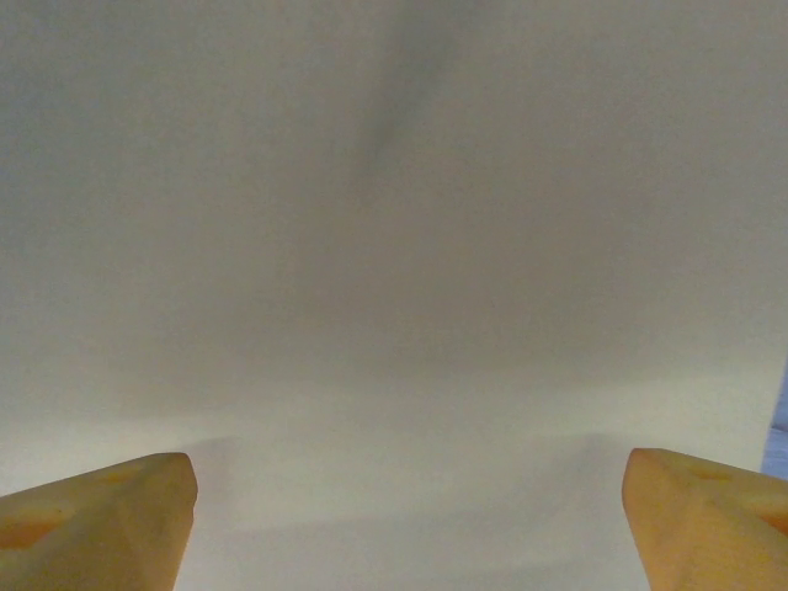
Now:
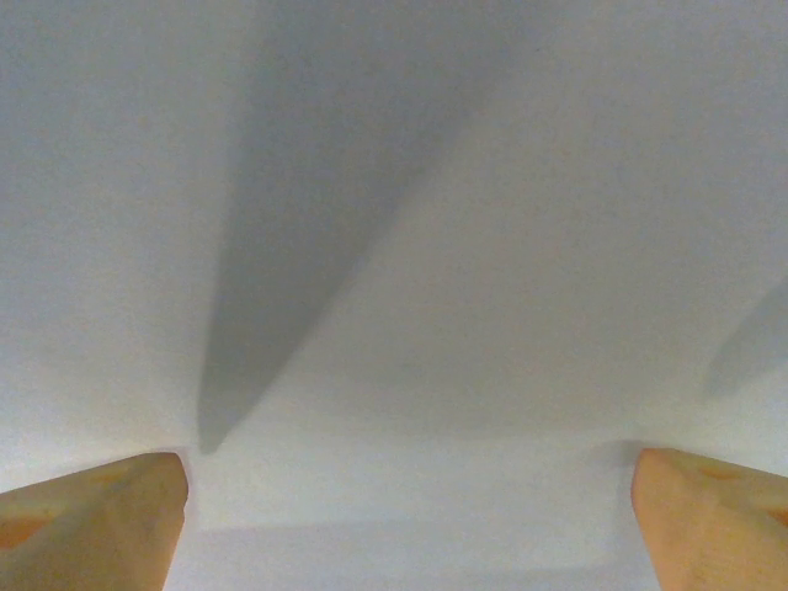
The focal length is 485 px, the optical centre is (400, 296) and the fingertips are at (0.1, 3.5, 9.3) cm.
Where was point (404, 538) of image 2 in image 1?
[405, 528]
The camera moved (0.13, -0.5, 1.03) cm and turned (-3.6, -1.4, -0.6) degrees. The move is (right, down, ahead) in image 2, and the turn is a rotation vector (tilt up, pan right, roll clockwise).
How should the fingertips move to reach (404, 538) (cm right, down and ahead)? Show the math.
Match in image 1: (405, 528)
Lens distortion: small
Corrected for the turn = (405, 528) rotated by (3.6, 1.4, 0.6) degrees = (414, 492)
Parallax in y = 492 - 538 = -46 px
Pixels from centre = 492 - 296 = 196 px
Depth = (focal length · move down - pixels from centre · move ahead) / parallax = (485 · (-0.5) - 196 · 1.03) / (-46) = (-242.5 - 201.88) / (-46) = -444.38 / (-46) = 9.7 cm
Right of the camera = (x - centre x) · depth / focal length = (404 - 400) · 9.7 / 485 = 0.1 cm
Down from the camera = (y - centre y) · depth / focal length = (538 - 296) · 9.7 / 485 = 4.8 cm
Offset = (right, down, depth) - fingertips = (0.1, 4.8, 9.7) - (0.1, 3.5, 9.3) = (0.0, 1.3, 0.4) cm
Between the fingers? maybe
